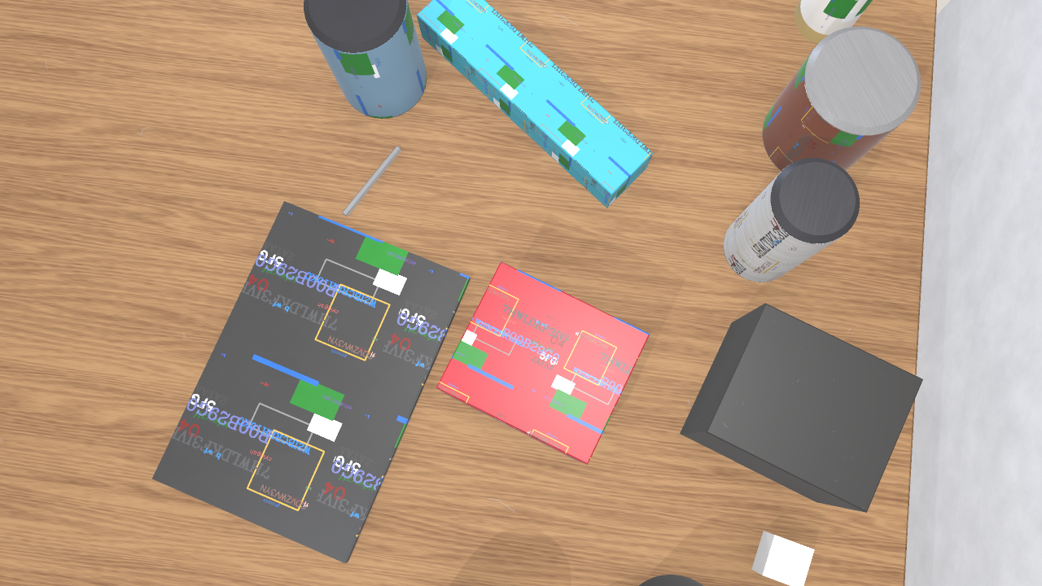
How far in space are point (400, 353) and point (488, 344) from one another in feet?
0.362

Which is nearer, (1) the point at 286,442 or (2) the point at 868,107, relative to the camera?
(2) the point at 868,107

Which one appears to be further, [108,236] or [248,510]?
[108,236]

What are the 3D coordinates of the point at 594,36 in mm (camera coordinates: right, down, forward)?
(57, -200, 675)

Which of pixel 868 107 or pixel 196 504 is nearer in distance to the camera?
pixel 868 107

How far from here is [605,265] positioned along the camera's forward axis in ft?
2.112

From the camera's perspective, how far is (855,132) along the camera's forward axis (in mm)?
548

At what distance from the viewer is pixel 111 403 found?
0.628 m

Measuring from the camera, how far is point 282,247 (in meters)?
0.637

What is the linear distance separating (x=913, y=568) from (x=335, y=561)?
3.412 ft

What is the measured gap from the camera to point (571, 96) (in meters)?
0.627

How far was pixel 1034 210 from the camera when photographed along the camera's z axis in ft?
3.649

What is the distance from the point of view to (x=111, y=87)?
670 millimetres

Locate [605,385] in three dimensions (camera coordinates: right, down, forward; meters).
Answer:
(0.052, 0.057, 0.531)

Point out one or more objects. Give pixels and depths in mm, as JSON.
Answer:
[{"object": "can", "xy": [792, 220], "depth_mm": 511}]

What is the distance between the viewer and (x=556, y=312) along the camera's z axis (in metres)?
0.539

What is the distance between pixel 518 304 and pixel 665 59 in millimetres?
256

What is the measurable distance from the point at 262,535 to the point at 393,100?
325 millimetres
